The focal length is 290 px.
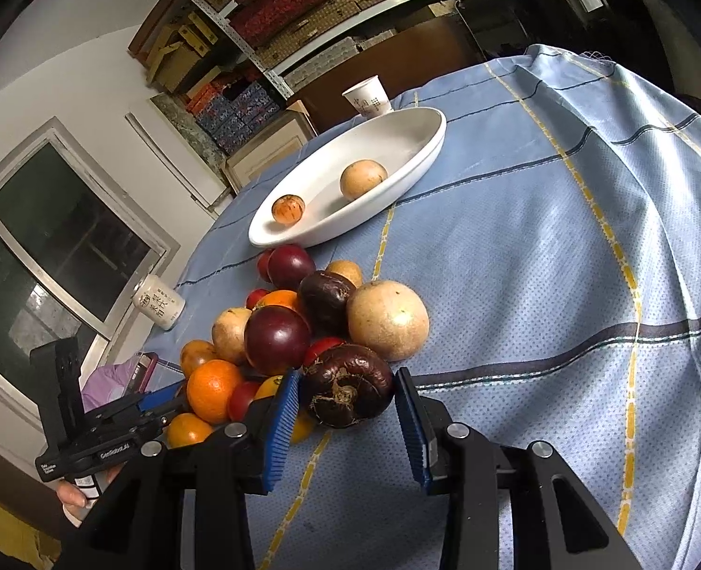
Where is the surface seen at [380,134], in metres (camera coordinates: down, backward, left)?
(-0.206, -0.361, -0.042)

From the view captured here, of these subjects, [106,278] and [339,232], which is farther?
[106,278]

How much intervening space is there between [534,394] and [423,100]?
513 mm

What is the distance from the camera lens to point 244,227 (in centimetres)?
49.9

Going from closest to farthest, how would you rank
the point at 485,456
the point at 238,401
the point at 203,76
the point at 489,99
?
the point at 485,456
the point at 238,401
the point at 489,99
the point at 203,76

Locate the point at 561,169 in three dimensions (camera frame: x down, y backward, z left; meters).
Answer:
(-0.088, -0.161, -0.155)

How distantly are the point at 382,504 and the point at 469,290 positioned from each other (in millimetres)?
118

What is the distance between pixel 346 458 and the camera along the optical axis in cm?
12.4

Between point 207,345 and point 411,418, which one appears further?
point 207,345

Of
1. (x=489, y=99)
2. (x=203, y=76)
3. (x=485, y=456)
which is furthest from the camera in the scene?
(x=203, y=76)

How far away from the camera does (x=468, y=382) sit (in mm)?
119

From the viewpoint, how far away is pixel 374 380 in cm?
11.6

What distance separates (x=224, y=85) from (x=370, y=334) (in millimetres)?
1890

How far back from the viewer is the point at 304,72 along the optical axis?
1.13 meters

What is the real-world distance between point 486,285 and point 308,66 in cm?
145.7

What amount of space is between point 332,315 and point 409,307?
51mm

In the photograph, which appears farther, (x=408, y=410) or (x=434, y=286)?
(x=434, y=286)

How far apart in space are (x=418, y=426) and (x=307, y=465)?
0.282 feet

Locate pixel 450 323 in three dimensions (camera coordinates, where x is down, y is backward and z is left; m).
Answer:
(0.020, -0.148, -0.053)

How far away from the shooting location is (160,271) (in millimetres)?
1269

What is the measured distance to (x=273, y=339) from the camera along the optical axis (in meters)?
0.14

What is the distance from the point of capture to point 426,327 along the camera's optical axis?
0.14 meters

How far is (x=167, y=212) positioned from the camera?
4.320 feet
